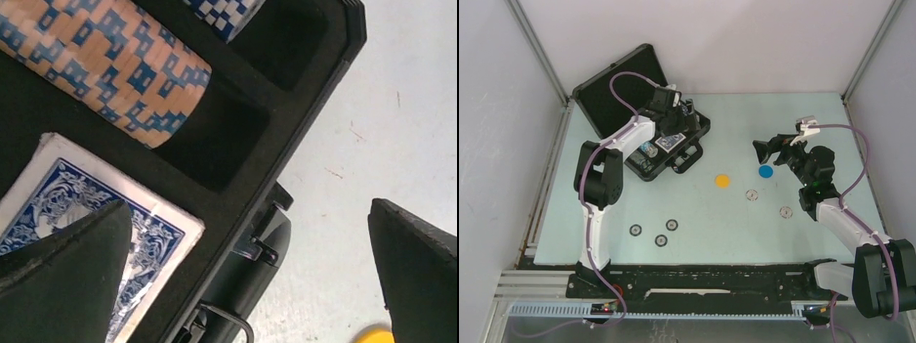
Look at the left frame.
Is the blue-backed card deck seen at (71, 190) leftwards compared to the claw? Yes
